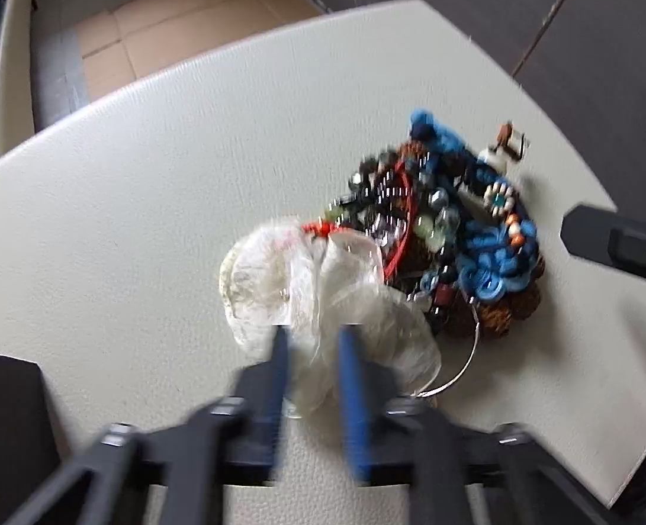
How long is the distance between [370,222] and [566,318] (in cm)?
12.1

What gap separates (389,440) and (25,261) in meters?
0.176

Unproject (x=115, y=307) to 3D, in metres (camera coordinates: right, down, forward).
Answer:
(-0.088, 0.020, 0.138)

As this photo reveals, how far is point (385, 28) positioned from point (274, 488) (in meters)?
0.276

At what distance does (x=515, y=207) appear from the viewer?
13.7 centimetres

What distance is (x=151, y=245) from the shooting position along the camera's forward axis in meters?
0.149

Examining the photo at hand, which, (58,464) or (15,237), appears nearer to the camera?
(58,464)

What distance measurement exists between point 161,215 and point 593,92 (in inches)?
23.73

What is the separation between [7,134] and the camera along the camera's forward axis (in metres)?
0.382

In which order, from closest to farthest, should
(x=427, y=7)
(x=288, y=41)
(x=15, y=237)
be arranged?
(x=15, y=237) → (x=288, y=41) → (x=427, y=7)

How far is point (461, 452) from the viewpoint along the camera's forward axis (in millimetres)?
67

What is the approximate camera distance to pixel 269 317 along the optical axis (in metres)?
0.138

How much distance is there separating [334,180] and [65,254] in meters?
0.135

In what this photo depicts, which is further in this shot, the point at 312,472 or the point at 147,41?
the point at 147,41

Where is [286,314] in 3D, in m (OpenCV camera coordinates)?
(-0.013, 0.019, 0.132)

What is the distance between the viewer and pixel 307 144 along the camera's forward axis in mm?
176

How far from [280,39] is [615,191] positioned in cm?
57.2

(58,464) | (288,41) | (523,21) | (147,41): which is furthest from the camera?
(147,41)

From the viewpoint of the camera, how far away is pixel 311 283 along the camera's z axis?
4.85 inches

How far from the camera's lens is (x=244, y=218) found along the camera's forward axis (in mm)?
159

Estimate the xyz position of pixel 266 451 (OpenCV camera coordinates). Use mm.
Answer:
(-12, 40, 69)

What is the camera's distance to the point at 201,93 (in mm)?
179

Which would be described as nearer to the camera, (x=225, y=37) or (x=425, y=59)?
(x=425, y=59)
